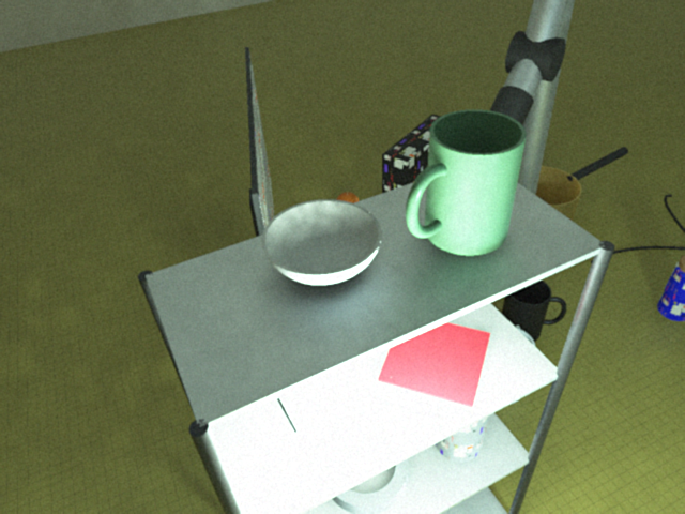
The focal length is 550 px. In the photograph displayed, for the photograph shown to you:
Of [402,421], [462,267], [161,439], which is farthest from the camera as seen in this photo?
[161,439]

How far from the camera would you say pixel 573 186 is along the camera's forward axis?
1.340 m

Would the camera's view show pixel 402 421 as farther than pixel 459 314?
Yes

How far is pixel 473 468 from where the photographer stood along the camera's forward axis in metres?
0.698

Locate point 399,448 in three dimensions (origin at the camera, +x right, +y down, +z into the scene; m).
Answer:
(0.056, 0.185, 0.531)

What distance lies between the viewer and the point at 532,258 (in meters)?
0.461

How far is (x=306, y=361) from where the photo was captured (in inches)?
15.41

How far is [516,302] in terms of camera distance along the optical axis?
1016mm

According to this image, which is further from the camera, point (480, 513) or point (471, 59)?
point (471, 59)

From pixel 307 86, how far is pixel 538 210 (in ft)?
5.469

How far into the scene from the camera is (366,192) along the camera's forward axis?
58.95 inches

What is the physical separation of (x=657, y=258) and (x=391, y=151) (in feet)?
2.197

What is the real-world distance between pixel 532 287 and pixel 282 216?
74.1cm

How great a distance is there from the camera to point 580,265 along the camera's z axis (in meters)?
1.237

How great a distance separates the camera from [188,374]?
0.388 m

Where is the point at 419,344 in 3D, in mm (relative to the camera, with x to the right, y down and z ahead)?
(87, 99, 620)

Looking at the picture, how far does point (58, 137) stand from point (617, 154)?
1708 mm
